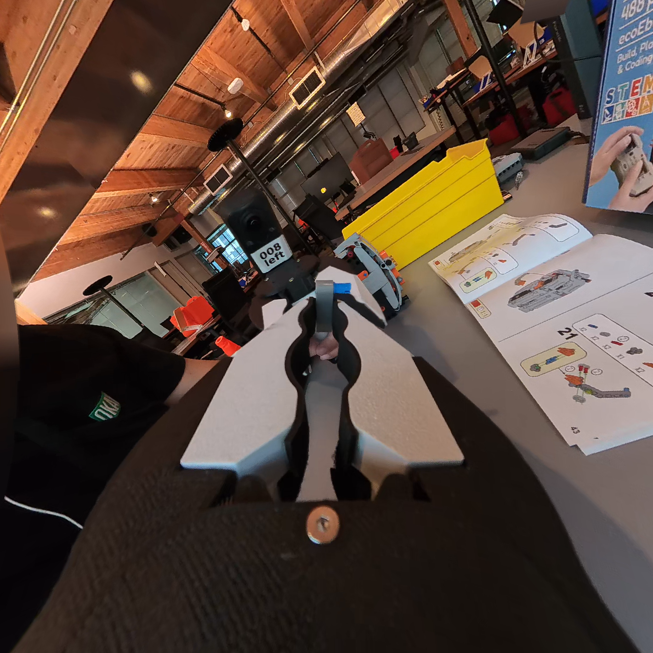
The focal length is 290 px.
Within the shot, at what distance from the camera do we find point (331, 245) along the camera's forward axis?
2.43 meters

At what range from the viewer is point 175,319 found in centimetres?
296.2

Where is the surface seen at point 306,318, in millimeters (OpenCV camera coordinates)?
(-8, -3, 120)

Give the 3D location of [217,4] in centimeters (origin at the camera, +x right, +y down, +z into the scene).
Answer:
(-83.1, -248.6, 220.6)

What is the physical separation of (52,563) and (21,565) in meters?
0.02

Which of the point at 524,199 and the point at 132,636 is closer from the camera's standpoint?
the point at 132,636

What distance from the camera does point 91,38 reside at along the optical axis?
2.30 metres

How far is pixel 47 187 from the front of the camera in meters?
3.01

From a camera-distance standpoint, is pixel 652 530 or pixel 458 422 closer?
pixel 458 422

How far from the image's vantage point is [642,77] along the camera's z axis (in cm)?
19.7

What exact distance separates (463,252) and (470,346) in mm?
209

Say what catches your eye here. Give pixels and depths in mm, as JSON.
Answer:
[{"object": "grey beam", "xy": [324, 306], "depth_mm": 136}]

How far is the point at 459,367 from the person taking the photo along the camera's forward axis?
246 millimetres

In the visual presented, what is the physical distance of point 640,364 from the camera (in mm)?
158

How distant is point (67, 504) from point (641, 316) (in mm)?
469

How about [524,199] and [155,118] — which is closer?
[524,199]

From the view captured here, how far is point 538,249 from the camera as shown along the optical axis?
28.3 cm

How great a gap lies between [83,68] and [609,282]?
3854 mm
